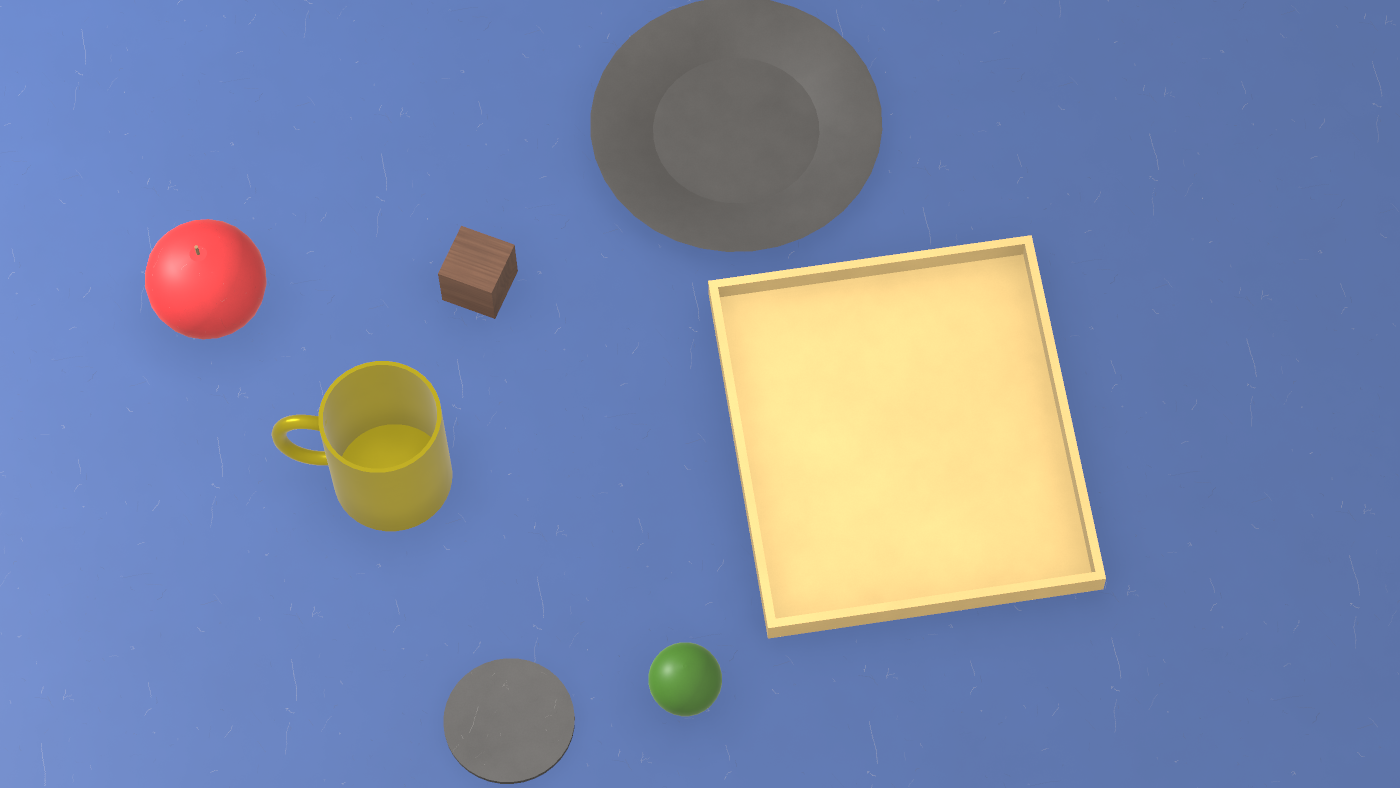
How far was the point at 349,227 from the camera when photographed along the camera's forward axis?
2.579 m

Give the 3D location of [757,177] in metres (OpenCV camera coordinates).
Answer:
(0.041, -0.155, 2.588)

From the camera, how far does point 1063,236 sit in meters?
2.569

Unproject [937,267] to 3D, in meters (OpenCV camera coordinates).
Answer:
(0.168, -0.090, 2.556)

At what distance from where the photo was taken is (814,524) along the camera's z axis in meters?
2.473

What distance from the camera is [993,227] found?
257.3 cm

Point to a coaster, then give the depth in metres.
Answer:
[509, 721], 2.414 metres

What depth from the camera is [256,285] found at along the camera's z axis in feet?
8.203

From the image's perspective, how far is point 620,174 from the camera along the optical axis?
257.9cm

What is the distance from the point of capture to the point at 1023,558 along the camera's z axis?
2461 millimetres

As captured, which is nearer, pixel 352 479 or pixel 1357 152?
pixel 352 479

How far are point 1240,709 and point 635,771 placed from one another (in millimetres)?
408

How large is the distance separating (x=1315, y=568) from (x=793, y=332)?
397 millimetres

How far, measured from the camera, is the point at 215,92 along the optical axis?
262.7 cm

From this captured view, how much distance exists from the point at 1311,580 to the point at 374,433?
65.2 centimetres

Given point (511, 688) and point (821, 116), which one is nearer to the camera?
point (511, 688)

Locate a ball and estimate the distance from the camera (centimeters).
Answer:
(685, 679), 237.9 centimeters

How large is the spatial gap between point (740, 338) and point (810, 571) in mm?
183
